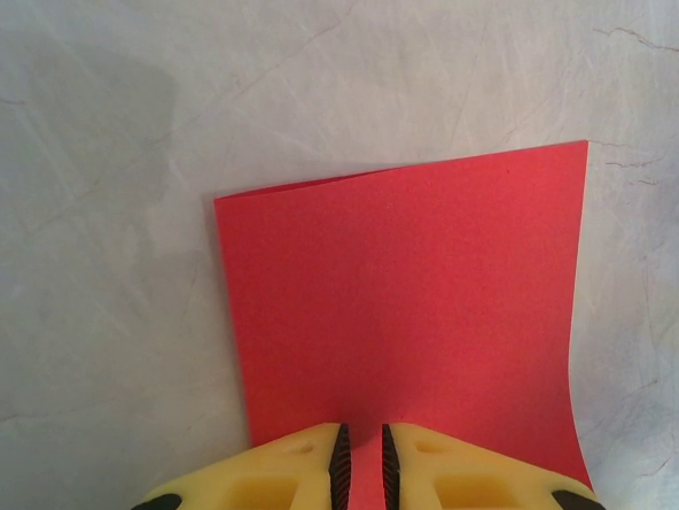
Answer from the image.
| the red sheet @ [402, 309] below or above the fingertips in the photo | Above. |
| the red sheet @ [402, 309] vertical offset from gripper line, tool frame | Up: 26 millimetres. |
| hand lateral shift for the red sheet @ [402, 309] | Right: 8 millimetres. |
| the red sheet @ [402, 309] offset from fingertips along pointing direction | 11 millimetres. |
